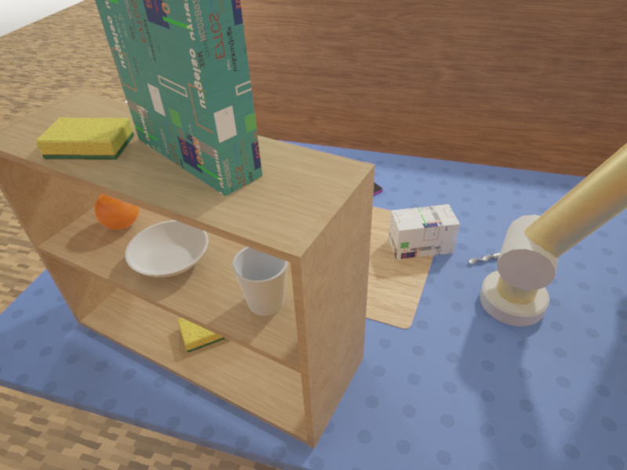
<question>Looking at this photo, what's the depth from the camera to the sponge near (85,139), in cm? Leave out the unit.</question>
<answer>57.5</answer>
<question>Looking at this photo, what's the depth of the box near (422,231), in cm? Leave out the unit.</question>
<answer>95.1</answer>
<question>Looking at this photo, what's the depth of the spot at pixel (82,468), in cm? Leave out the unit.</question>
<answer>149.1</answer>
